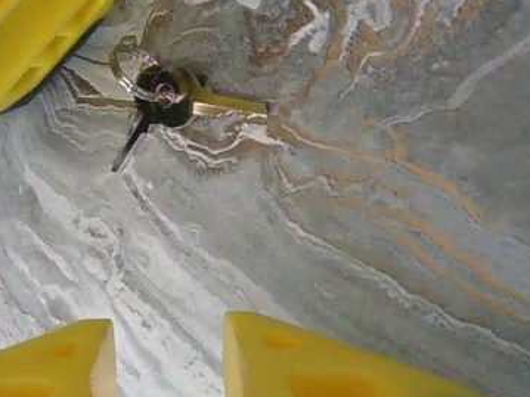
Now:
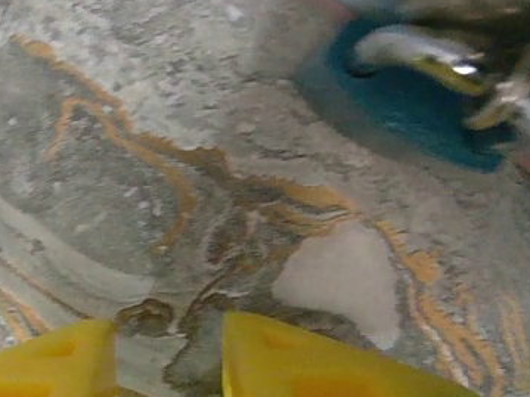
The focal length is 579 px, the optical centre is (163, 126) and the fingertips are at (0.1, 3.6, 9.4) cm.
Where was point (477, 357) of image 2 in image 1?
out of view
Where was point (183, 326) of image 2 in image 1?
[142, 46]
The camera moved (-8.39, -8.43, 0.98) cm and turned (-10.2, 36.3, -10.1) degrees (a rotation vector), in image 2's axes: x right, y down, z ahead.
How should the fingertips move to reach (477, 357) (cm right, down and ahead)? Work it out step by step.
Match in image 1: out of view, so can't triangulate
Estimated depth ≈ 9.2 cm
Right of the camera = (x - centre x) × depth / focal length = (477 - 163) × 9.2 / 579 = 5.0 cm
Down from the camera = (y - centre y) × depth / focal length = (357 - 126) × 9.2 / 579 = 3.7 cm
Offset = (right, down, depth) - fingertips = (5.0, 3.7, 9.2) - (0.1, 3.6, 9.4) = (4.9, 0.1, -0.2) cm
Between the fingers? maybe
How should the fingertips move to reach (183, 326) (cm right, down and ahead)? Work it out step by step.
Match in image 1: (142, 46)
Lens distortion: small
Corrected for the turn = (142, 46) rotated by (10.2, -36.3, 10.1) degrees = (-274, -147)
Shift in y = -147 - 326 = -473 px
Pixels from centre = -147 - 126 = -273 px
Depth = (focal length × move down - pixels from centre × move ahead) / shift = (579 × (-8.43) - (-273) × 0.98) / (-473) = (-4880.97 - (-267.54)) / (-473) = -4613.43 / (-473) = 9.8 cm
Right of the camera = (x - centre x) × depth / focal length = (183 - 163) × 9.8 / 579 = 0.3 cm
Down from the camera = (y - centre y) × depth / focal length = (326 - 126) × 9.8 / 579 = 3.4 cm
Offset = (right, down, depth) - fingertips = (0.3, 3.4, 9.8) - (0.1, 3.6, 9.4) = (0.2, -0.2, 0.4) cm
Between the fingers? yes
